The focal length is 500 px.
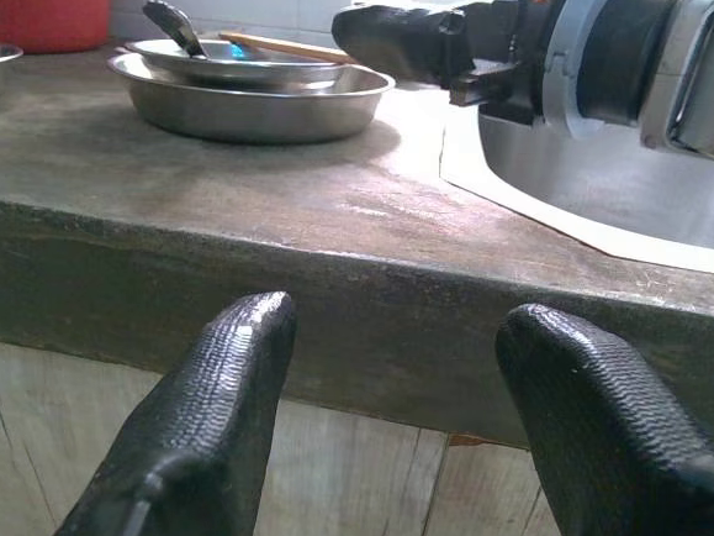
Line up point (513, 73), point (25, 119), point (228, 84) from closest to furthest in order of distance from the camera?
1. point (513, 73)
2. point (228, 84)
3. point (25, 119)

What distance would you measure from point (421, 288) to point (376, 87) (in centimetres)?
23.6

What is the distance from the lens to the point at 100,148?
27.6 centimetres

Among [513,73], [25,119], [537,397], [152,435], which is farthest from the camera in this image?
[25,119]

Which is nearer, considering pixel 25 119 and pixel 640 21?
pixel 640 21

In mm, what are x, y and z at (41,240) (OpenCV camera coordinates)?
(-131, -12, 209)

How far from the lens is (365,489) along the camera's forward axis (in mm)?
279

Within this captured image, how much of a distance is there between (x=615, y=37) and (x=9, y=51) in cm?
38.1

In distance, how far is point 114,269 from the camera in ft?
0.682

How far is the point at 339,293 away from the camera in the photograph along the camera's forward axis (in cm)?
19.2

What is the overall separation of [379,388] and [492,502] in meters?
0.110

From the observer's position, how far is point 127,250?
20.2 cm

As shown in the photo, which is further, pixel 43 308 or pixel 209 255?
pixel 43 308

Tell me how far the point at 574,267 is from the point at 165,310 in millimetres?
167

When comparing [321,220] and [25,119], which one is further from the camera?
[25,119]

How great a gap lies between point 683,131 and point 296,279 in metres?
0.148

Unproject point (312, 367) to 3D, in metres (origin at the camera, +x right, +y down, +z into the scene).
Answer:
(-0.019, 0.042, 0.213)

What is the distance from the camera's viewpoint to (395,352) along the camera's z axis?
0.200 meters

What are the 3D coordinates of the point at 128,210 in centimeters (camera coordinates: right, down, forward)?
(-9.4, -2.4, 20.6)

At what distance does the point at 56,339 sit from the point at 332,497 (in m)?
0.170

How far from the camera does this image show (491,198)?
0.254m

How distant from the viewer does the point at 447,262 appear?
0.188 m

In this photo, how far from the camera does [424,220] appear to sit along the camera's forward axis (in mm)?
222
